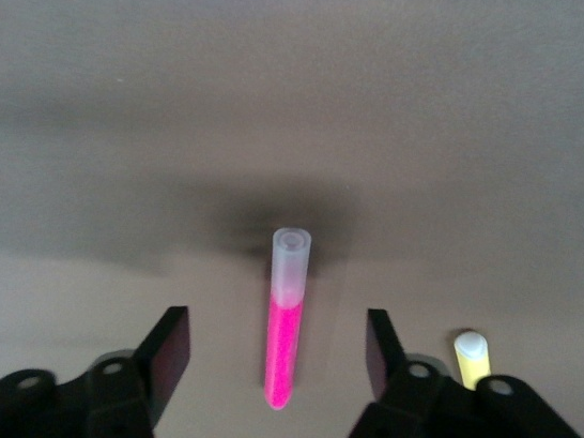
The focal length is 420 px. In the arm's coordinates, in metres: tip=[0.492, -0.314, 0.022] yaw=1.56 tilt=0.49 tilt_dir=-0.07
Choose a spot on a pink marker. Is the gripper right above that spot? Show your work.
Pink marker: pixel (285, 322)
Spot straight below the gripper: (280, 297)
Gap right in the image ~ 0.001 m
Gap up in the image ~ -0.018 m
Image right, in the arm's axes = (cos(yaw), sin(yaw)) = (cos(1.56), sin(1.56)) = (0.011, 1.000)
Image up, in the arm's axes = (-sin(yaw), cos(yaw)) = (-1.000, 0.011)
Move = gap right * image right + gap up * image up = 0.001 * (0.011, 1.000) + (-0.018) * (-1.000, 0.011) = (0.018, 0.001) m
Goal = tip + move = (0.492, -0.314) + (0.018, 0.001) = (0.510, -0.313) m
Distance to move = sqrt(0.018**2 + 0.001**2) = 0.018 m
Lined up (within 0.02 m)? 0.018 < 0.02, so yes
